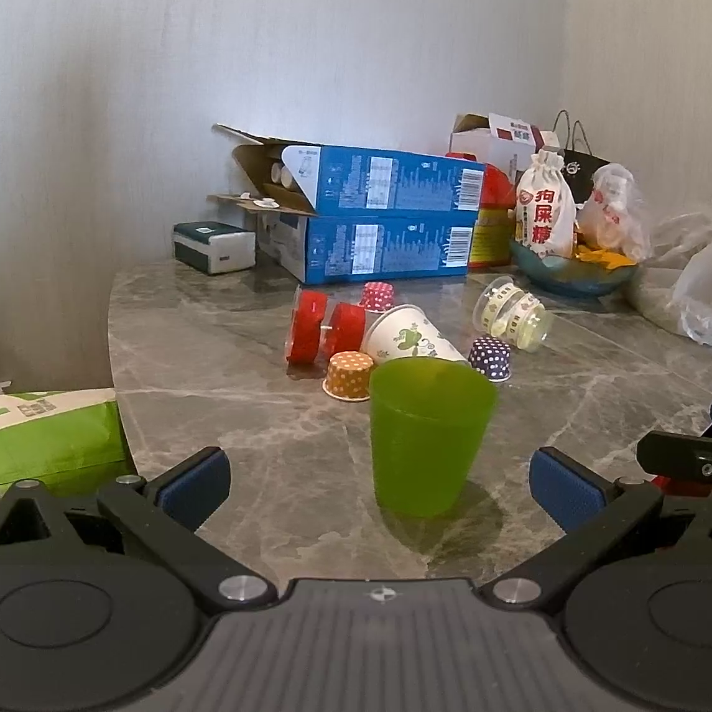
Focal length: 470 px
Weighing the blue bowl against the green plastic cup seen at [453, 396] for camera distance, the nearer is the green plastic cup.
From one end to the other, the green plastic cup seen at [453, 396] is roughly 0.10 meters.
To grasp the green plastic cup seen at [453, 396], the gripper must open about 0.06 meters.
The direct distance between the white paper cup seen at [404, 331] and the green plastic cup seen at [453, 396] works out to 0.12 meters.
